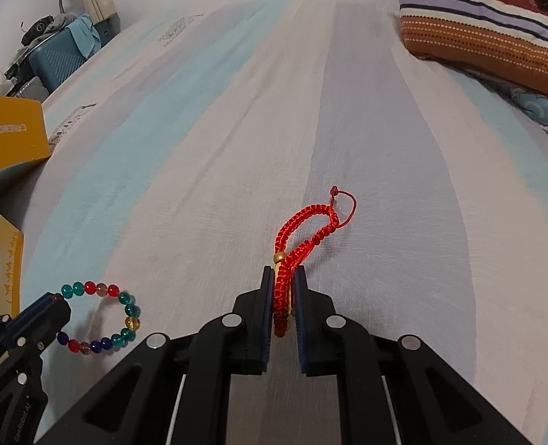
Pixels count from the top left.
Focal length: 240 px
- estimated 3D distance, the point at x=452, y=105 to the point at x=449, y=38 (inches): 9.6
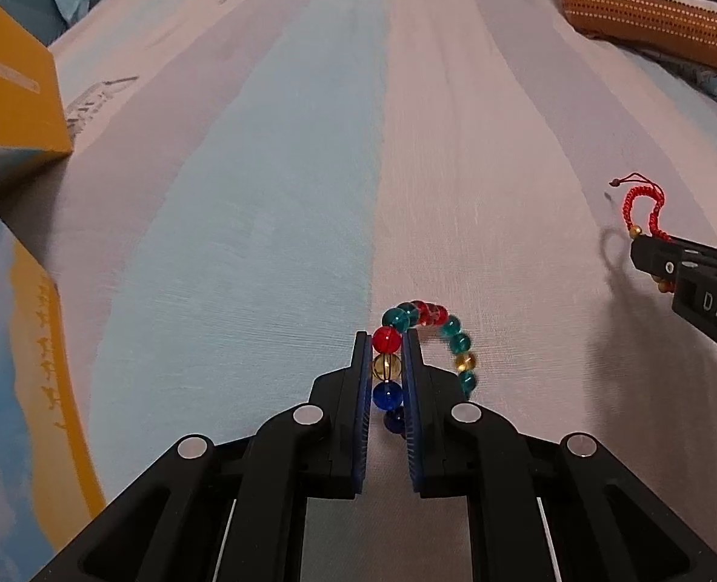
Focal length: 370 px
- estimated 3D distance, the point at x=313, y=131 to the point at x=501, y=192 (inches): 5.9
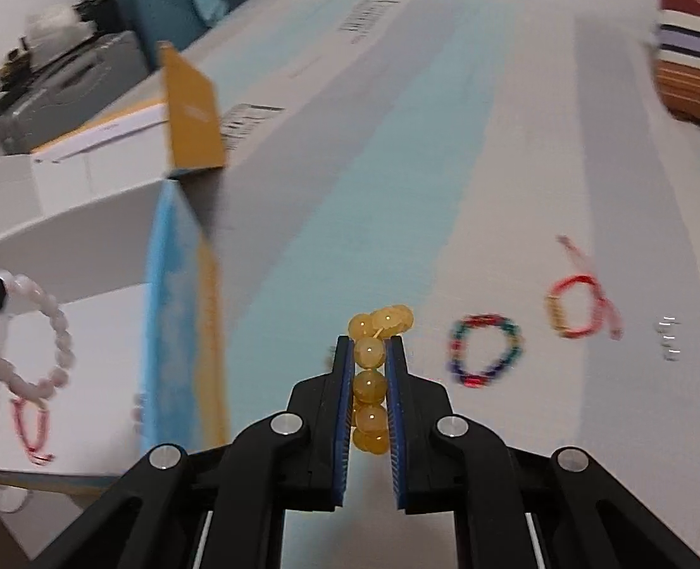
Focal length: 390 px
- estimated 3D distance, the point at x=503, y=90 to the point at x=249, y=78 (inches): 19.4
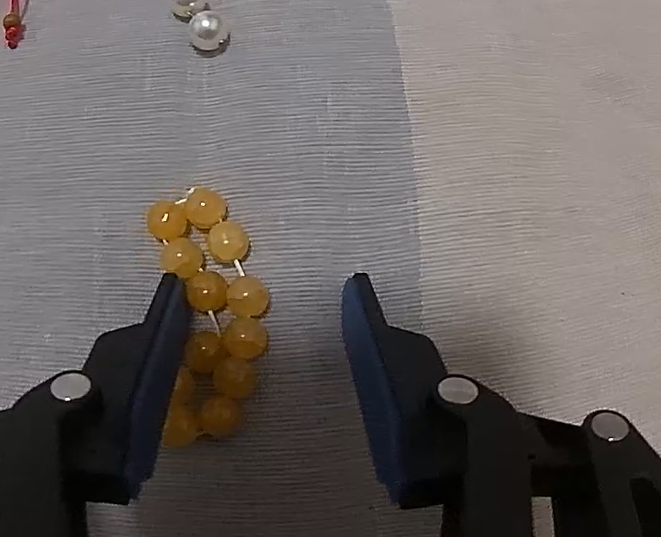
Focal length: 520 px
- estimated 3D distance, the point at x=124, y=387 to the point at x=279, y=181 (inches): 2.6
